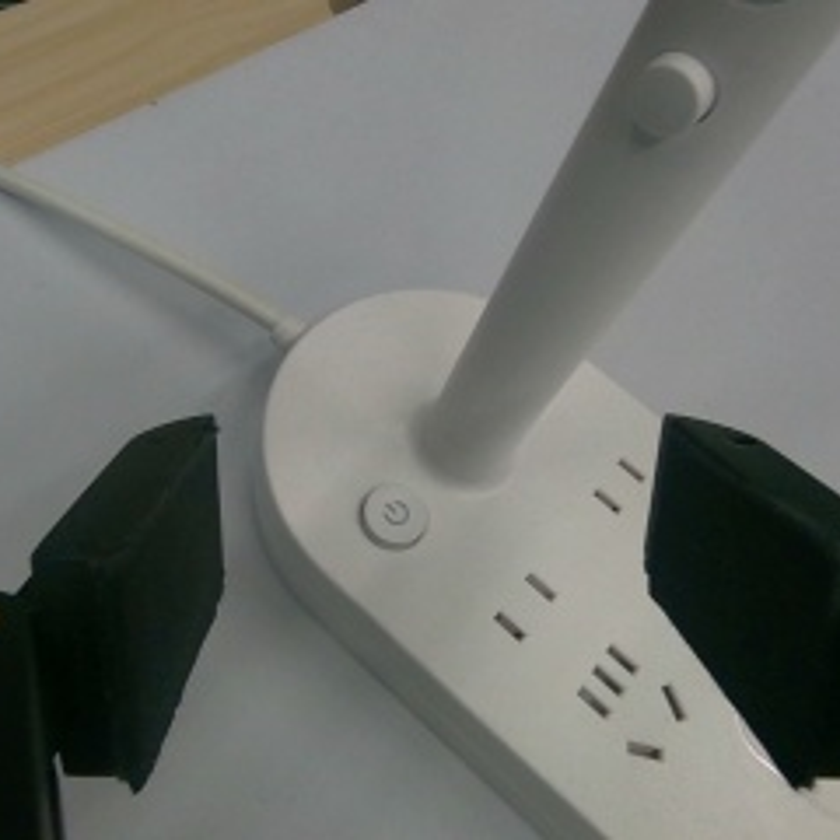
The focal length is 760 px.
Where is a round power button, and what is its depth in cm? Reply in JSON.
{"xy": [397, 519], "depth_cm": 17.8}
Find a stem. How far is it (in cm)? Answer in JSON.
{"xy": [572, 264], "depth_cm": 12.3}
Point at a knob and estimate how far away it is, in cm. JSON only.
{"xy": [673, 92], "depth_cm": 9.2}
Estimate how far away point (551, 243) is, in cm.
12.3
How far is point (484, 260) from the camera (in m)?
0.267
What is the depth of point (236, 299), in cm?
22.0
